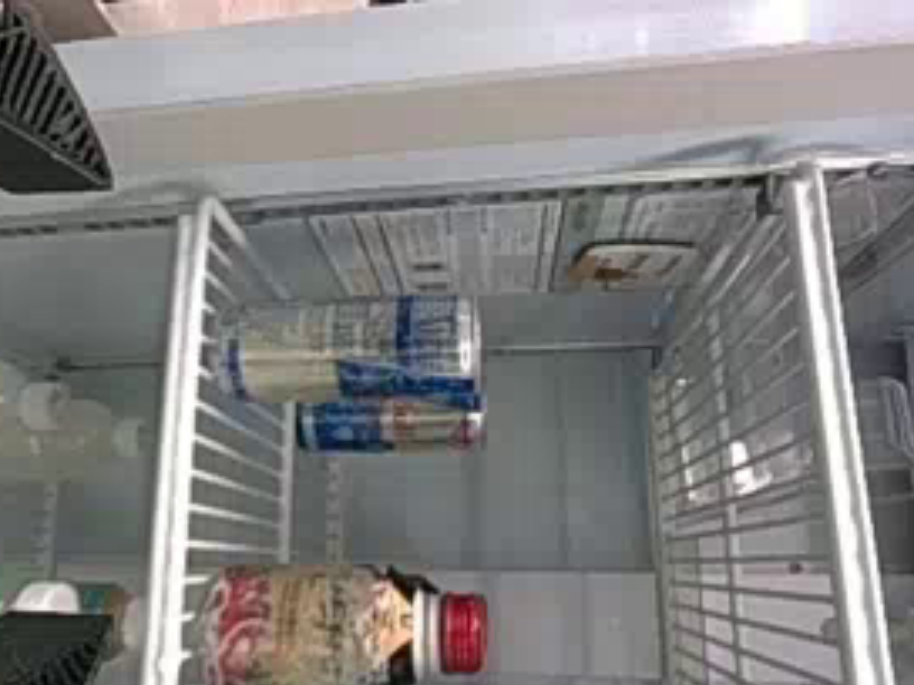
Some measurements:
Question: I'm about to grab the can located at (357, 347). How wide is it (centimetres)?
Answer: My estimate is 4.8cm.

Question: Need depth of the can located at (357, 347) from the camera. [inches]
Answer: Maybe 13.9in.

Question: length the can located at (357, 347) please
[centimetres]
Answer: My estimate is 13.0cm.

